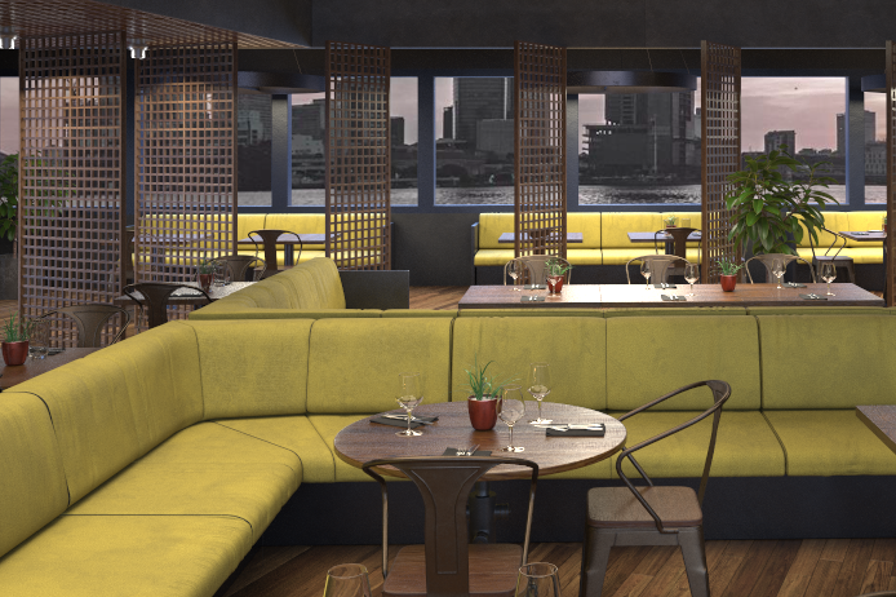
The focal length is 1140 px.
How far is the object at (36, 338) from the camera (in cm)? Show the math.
Edges: (38, 316), (38, 358)
Real size ≈ 19.8 cm
Size in pixels = 358 - 316 = 42 px
Depth = focal length · real size / size in pixels = 1140 · 19.8 / 42 = 537.4 cm
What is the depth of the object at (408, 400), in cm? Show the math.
Edges: (410, 373), (409, 437)
Real size ≈ 22.1 cm
Size in pixels = √((410 - 409)² + (437 - 373)²) = 64 px
Depth = focal length · real size / size in pixels = 1140 · 22.1 / 64 = 393.7 cm
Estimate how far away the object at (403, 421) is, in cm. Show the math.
Edges: (372, 415), (435, 422)
Real size ≈ 23.1 cm
Size in pixels = √((435 - 372)² + (422 - 415)²) = 63 px
Depth = focal length · real size / size in pixels = 1140 · 23.1 / 63 = 418.0 cm
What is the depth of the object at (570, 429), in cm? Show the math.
Edges: (544, 429), (606, 429)
Real size ≈ 21.6 cm
Size in pixels = 606 - 544 = 62 px
Depth = focal length · real size / size in pixels = 1140 · 21.6 / 62 = 397.2 cm
